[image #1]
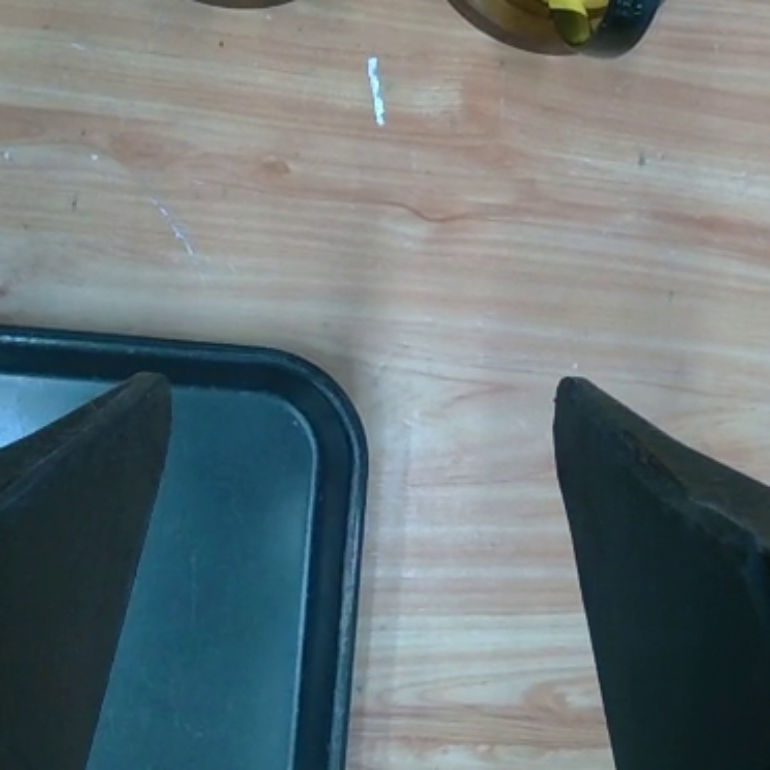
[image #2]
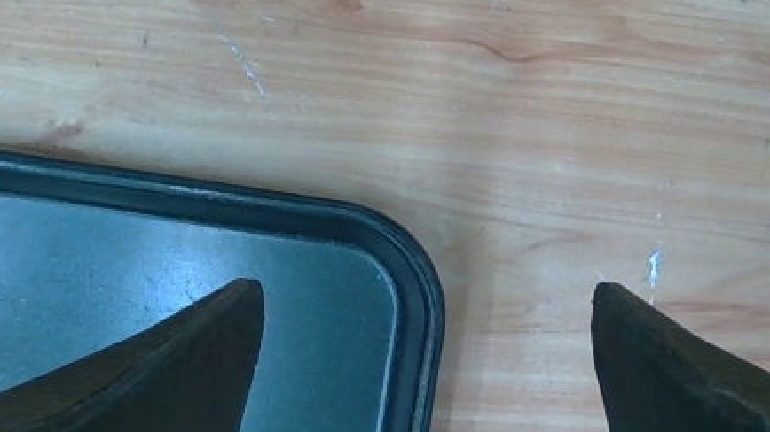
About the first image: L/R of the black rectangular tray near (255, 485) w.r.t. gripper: left
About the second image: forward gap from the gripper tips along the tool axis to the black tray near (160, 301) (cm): 5
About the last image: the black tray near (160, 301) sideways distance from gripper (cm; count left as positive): 10
